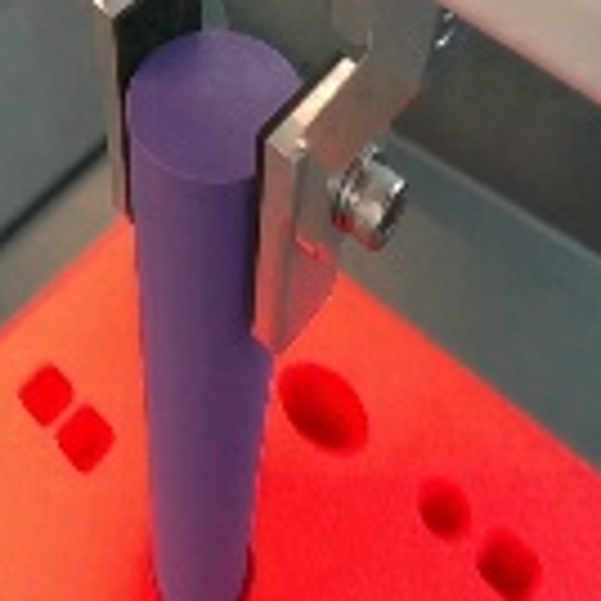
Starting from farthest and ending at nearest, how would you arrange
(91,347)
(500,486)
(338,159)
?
(91,347)
(500,486)
(338,159)

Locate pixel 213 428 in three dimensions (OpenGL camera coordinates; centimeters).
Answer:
(-2.1, -2.3, -16.3)

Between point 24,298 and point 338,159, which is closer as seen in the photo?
point 338,159

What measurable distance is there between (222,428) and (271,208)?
2.32 inches

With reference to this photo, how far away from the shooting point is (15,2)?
0.409m

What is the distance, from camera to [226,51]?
13.3 cm

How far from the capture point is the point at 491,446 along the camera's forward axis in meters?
0.270

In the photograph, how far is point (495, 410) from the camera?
0.916ft

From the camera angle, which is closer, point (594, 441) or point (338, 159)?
point (338, 159)

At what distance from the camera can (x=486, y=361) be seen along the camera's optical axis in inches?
14.17

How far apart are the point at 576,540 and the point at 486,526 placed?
0.096 ft

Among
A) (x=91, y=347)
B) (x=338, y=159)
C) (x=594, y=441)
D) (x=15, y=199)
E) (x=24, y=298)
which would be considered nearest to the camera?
(x=338, y=159)

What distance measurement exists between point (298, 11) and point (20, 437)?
0.959ft

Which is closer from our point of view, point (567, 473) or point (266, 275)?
point (266, 275)

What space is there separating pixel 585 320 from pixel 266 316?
0.287 meters

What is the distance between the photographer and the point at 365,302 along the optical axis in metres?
0.304

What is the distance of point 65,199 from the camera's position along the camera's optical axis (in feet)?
1.334

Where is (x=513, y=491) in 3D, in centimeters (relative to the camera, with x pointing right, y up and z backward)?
(7.5, -5.1, -26.1)

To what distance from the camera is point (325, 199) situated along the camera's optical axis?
11.6cm

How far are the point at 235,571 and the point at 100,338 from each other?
110 mm

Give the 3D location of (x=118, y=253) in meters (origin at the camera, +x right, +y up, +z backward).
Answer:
(-0.082, 0.016, -0.312)

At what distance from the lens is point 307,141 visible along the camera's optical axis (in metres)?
0.110

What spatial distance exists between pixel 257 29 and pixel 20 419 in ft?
0.980
